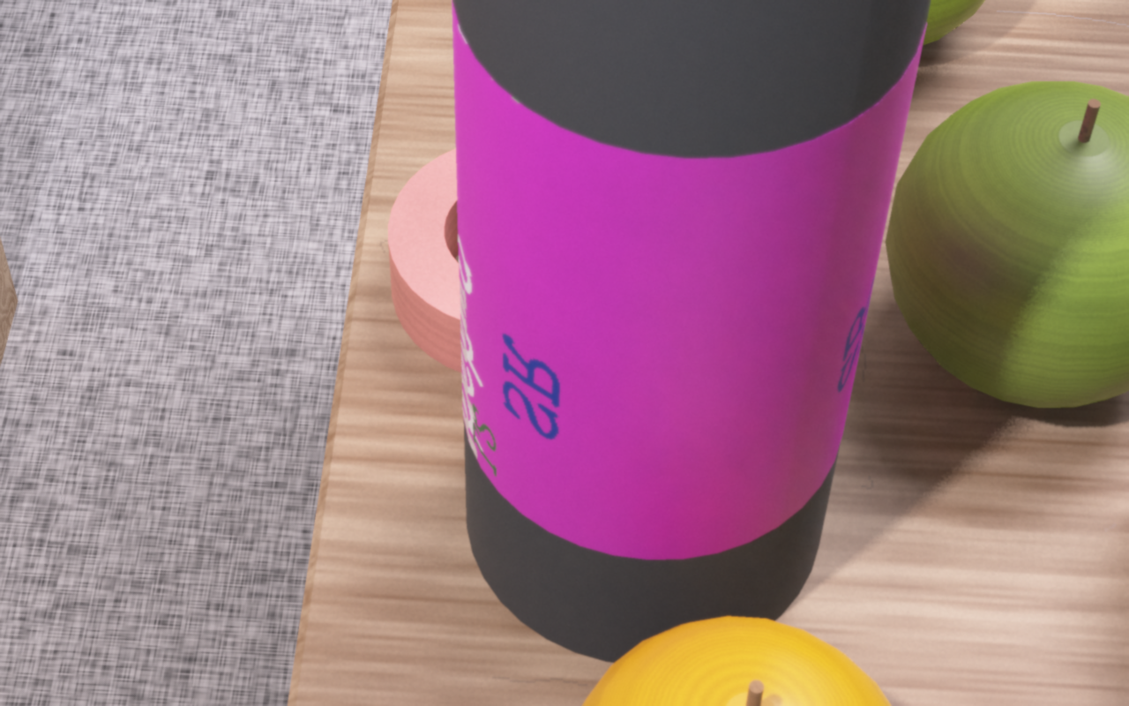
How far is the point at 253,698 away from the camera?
3.873 ft

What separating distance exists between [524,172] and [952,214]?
0.448 ft

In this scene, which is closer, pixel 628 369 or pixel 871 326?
pixel 628 369

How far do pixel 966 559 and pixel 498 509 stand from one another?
105 millimetres

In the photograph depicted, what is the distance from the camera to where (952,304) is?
1.487 feet

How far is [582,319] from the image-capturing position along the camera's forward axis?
363 millimetres

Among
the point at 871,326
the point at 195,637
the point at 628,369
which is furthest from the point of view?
the point at 195,637

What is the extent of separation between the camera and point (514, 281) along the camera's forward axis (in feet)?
1.21

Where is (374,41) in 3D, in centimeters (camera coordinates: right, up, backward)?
(-12.9, 21.2, -149.3)

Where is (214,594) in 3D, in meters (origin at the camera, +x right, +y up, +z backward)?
(-0.195, -0.134, -1.220)

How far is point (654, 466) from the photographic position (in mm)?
390

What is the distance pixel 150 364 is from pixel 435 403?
0.86 m

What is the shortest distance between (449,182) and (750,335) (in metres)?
0.15

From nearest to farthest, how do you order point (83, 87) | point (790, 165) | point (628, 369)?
point (790, 165) → point (628, 369) → point (83, 87)

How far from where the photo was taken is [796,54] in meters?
0.31

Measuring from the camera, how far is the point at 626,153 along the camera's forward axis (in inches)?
12.93

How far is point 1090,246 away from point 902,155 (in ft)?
0.33

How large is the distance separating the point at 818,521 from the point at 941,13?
0.490ft

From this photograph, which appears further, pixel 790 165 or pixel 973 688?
pixel 973 688

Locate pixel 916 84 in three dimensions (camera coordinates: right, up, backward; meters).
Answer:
(0.088, 0.067, -0.550)

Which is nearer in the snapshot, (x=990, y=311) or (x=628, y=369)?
(x=628, y=369)

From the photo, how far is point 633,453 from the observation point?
0.39 metres

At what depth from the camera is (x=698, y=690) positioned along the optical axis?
14.79 inches
